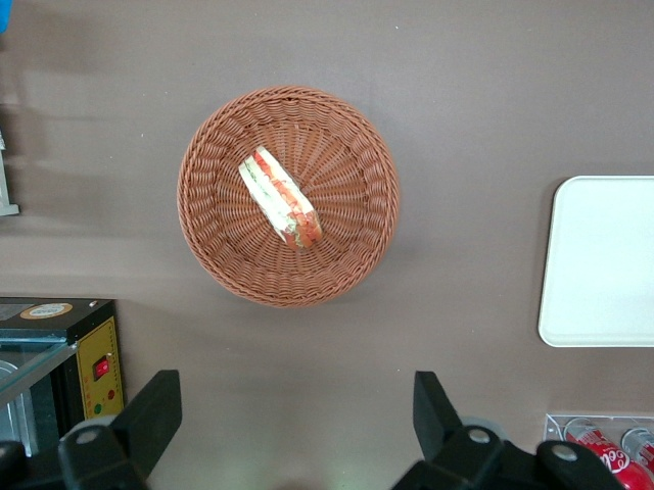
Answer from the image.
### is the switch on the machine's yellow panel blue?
No, that switch is red.

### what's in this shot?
A grey surface with a sandwich in a round wicker basket, a white tray at right, red drink containers in a clear holder, a black and yellow machine at lower left, and dark gripper parts along the bottom edge.

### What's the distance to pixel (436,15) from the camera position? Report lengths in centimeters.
52.5cm

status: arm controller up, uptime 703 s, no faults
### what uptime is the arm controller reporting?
It's reporting 703 s of uptime.

